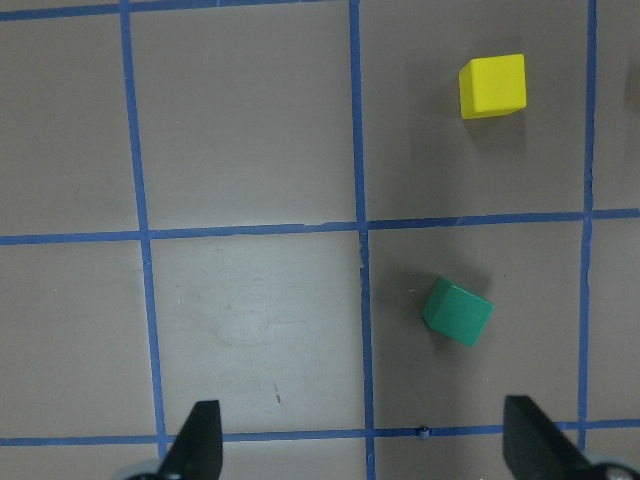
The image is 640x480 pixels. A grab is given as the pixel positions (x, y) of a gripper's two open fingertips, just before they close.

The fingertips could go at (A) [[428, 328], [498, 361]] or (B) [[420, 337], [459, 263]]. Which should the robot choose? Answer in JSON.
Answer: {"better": "B", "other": "finger_hits_object"}

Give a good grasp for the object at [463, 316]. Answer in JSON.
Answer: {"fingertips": [[417, 294], [490, 323]]}

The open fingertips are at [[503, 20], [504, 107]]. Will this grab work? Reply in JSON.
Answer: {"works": false, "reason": "finger_hits_object"}

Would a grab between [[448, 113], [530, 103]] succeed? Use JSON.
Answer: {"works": true}

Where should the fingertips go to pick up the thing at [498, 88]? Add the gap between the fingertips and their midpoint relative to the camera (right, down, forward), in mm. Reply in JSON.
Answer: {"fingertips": [[443, 96], [532, 84]], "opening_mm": 89, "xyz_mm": [164, -149, 464]}

